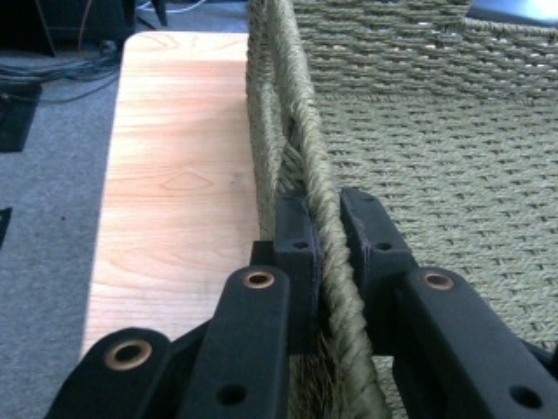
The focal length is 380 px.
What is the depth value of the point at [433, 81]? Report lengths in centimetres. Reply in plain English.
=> Relative to the camera, the point at [433, 81] sits at a depth of 29.4 centimetres.
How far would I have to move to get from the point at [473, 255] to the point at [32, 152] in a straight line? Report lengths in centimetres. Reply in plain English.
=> Measured in 3D, the distance from the point at [473, 255] to the point at [32, 152] is 121.3 centimetres.
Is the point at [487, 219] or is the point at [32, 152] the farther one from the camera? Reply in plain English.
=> Of the point at [487, 219] and the point at [32, 152], the one sitting further away is the point at [32, 152].
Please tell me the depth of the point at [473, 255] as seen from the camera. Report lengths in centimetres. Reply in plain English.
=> Along the camera's viewing axis, the point at [473, 255] is 21.4 centimetres out.
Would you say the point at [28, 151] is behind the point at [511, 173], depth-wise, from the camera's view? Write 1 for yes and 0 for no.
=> 1
